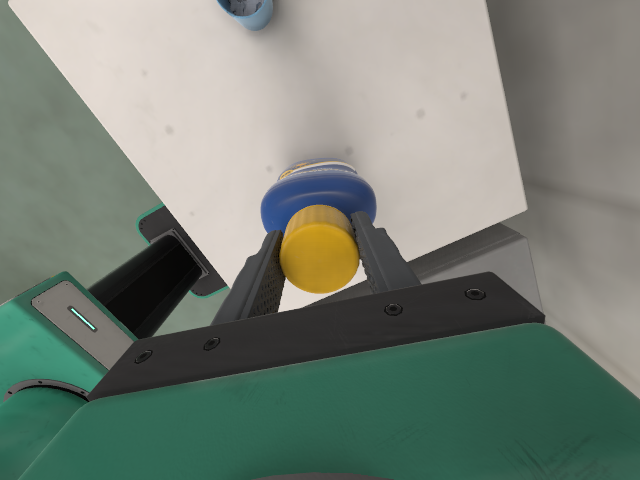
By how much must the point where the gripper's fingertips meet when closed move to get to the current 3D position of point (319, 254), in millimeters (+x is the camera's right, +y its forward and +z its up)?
(0, -34, -11)

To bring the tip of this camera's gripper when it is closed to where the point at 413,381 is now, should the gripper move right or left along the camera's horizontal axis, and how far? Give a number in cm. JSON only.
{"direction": "right", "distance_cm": 1.8}

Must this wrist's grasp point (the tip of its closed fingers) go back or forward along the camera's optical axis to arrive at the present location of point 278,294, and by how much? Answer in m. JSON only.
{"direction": "back", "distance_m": 0.045}

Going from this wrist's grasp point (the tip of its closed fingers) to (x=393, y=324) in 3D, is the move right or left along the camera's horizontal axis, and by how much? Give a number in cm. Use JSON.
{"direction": "right", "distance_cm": 1.8}

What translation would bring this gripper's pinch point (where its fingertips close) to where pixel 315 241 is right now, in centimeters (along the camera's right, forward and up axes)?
(-0.2, -3.8, -0.3)

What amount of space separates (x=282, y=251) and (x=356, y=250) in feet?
0.142

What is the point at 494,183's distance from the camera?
0.423 meters

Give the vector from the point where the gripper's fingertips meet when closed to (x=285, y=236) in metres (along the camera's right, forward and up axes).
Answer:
(-0.020, -0.029, 0.000)

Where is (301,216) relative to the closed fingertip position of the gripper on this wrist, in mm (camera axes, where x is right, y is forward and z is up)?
(-11, -23, 12)

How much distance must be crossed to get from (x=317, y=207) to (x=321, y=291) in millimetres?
55

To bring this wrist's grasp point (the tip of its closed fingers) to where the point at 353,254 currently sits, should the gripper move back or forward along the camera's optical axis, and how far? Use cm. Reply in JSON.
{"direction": "back", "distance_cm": 3.4}

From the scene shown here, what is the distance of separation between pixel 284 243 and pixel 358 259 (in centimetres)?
4.5

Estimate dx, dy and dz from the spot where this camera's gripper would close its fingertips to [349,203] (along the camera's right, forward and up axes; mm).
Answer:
(24, 14, 26)

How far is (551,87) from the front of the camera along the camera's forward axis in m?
0.716

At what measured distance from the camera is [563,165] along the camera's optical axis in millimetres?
796

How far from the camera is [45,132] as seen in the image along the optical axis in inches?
45.90

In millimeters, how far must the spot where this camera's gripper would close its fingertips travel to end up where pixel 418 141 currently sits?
300

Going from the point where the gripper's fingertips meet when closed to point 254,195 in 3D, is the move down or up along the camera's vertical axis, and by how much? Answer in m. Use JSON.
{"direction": "up", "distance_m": 0.072}

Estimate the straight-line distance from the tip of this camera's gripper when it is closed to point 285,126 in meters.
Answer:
0.267

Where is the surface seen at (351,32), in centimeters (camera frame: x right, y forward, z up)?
(4.2, 34.2, 27.7)
